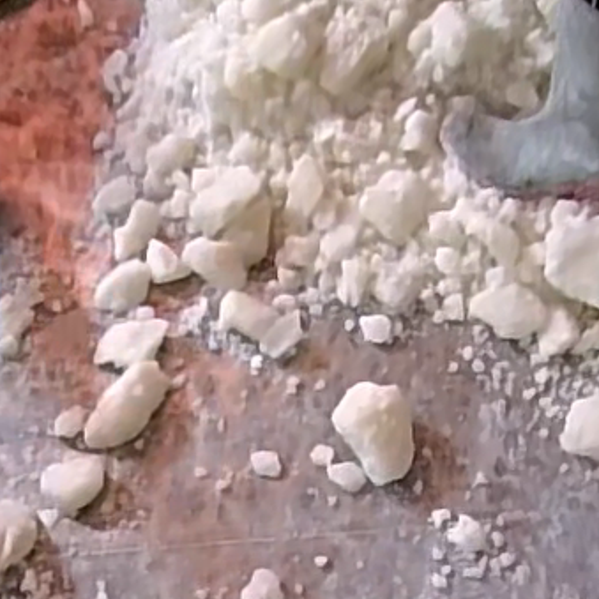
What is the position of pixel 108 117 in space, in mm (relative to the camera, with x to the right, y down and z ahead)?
(-267, -252, 1477)

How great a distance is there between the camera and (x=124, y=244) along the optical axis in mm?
1374

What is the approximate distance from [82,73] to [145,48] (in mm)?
99

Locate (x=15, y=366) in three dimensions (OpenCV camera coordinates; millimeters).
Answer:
(-362, 90, 1294)

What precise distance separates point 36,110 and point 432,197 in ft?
1.94

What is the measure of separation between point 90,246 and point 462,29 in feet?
1.86

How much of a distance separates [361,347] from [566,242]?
0.954 ft

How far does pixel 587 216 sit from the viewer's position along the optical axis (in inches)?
48.56

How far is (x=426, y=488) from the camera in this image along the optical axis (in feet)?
3.84

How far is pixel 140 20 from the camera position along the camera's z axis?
5.074ft

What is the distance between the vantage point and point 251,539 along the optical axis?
115.3cm

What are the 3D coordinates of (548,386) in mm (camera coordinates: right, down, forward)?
(318, 111, 1235)

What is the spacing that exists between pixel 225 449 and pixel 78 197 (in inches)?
17.19

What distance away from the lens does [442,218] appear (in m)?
1.28

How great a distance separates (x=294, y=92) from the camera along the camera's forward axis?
1.33m

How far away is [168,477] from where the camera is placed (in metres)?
1.20

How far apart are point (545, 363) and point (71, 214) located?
2.211 feet

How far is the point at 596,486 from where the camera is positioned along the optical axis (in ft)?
3.80

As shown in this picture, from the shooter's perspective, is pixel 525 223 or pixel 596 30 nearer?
pixel 596 30
